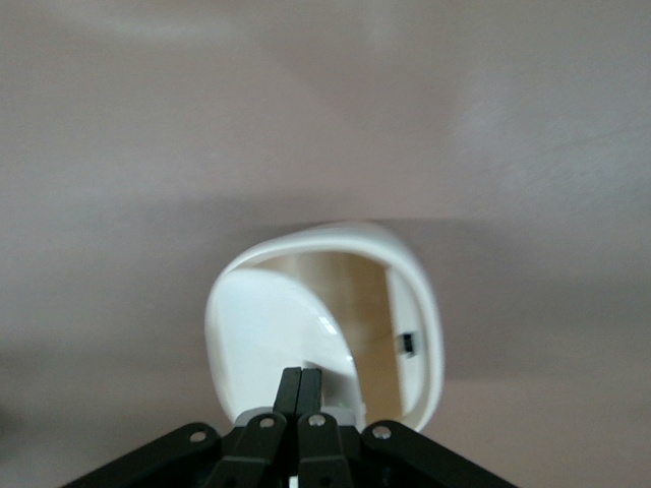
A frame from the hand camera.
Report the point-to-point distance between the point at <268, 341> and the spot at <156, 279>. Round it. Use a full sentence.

The direct distance between the point at <268, 341> and the spot at <156, 279> works out to 10 inches.

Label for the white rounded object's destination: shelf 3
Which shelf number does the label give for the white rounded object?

Shelf 3

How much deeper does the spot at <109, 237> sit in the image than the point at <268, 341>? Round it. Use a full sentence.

The depth of the spot at <109, 237> exceeds that of the point at <268, 341> by 8 inches.

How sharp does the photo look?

It looks somewhat soft and blurry.

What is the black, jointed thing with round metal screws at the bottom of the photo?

A gripper

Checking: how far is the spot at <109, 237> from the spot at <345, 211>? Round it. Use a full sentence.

The estimated distance from the spot at <345, 211> to the spot at <109, 237> is 9 inches.

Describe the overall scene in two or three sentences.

A black gripper reaches up from the bottom edge of the photo, with its fingers at a rounded white object that has a tan area inside its rim. Behind it is a plain greyish-beige surface with soft reflections and shadows.

